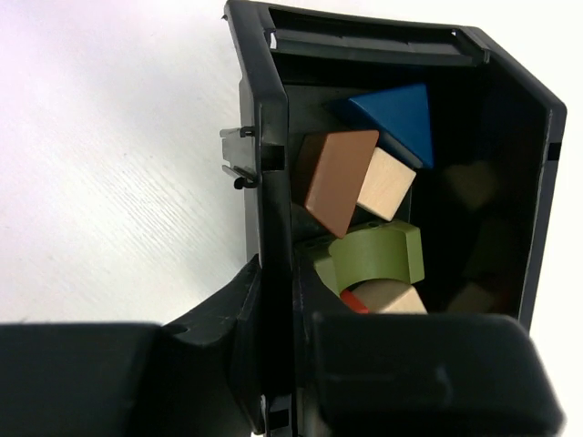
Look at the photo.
Tell me if the point at 148,168 is beyond 0.4 metres from the camera.

No.

how far apart the black tray at 259,137 and the point at 243,410

~0.076 metres.

how far away is the black tray at 259,137 from the camera in this shot

~0.110 metres.

Depth-wise, the point at 243,410 or the point at 202,211: which comes first?

The point at 243,410.

